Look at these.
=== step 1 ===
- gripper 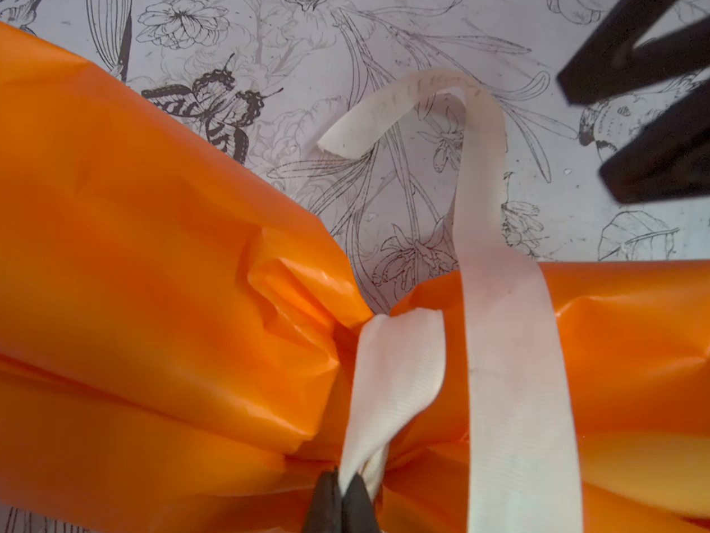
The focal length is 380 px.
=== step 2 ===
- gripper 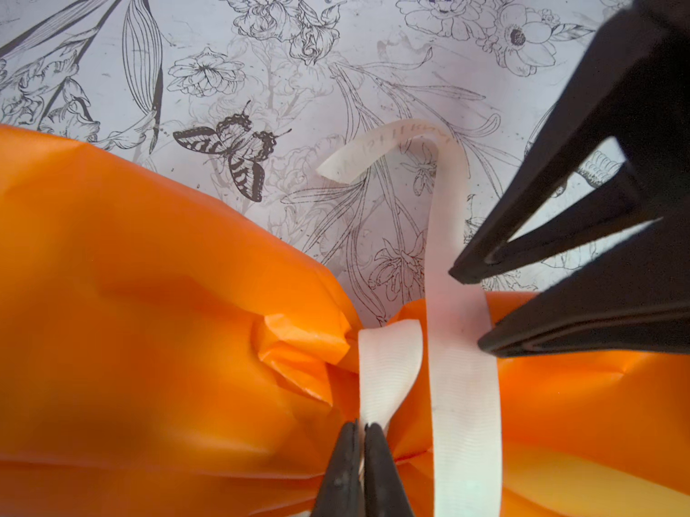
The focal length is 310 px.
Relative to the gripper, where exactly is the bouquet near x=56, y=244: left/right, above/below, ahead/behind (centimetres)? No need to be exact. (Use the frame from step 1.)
Left by 7 cm; up by 5 cm; forward by 3 cm.
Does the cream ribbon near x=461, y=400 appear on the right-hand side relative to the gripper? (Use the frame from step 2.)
Yep.
